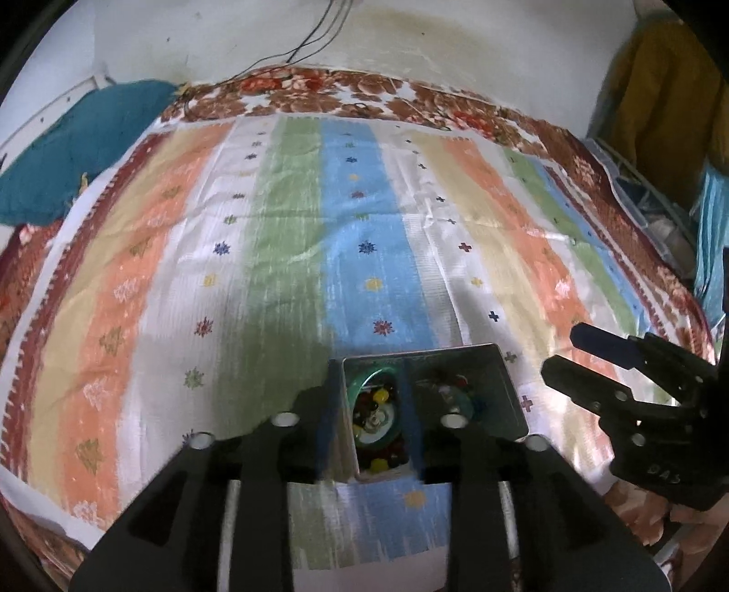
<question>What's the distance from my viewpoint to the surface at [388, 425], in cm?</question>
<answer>Depth: 23.4 centimetres.</answer>
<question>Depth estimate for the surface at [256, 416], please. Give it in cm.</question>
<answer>Looks like 21.2 centimetres.</answer>
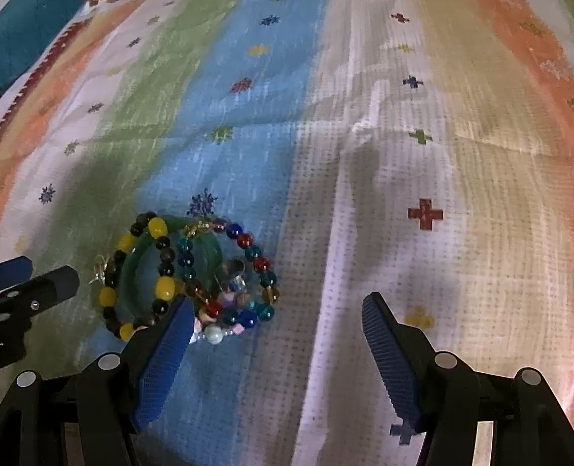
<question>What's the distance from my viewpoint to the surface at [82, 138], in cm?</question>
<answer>Depth: 26.9 centimetres.</answer>
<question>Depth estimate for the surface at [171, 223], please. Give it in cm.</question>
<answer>Looks like 19.9 centimetres.</answer>
